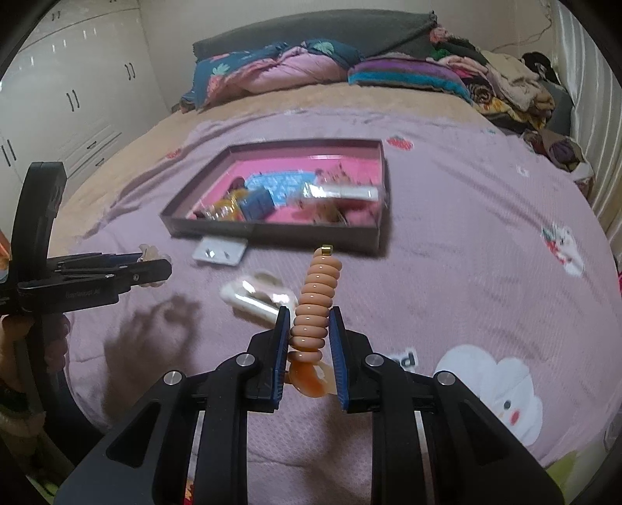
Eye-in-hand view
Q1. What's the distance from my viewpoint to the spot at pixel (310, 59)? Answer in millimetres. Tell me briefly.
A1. The spot at pixel (310, 59) lies at roughly 965 mm from the camera.

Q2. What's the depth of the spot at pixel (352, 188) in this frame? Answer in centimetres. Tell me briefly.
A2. The camera is separated from the spot at pixel (352, 188) by 24.9 cm.

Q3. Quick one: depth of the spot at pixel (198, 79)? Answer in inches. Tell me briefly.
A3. The z-distance from the camera to the spot at pixel (198, 79) is 40.3 in.

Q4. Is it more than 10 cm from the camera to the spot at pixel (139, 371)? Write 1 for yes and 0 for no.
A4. 1

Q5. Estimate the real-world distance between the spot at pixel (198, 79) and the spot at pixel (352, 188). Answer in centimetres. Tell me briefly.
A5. distance from the spot at pixel (198, 79) to the spot at pixel (352, 188) is roughly 144.0 cm

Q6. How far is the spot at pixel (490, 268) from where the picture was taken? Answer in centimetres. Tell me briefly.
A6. The spot at pixel (490, 268) sits 20.3 cm from the camera.

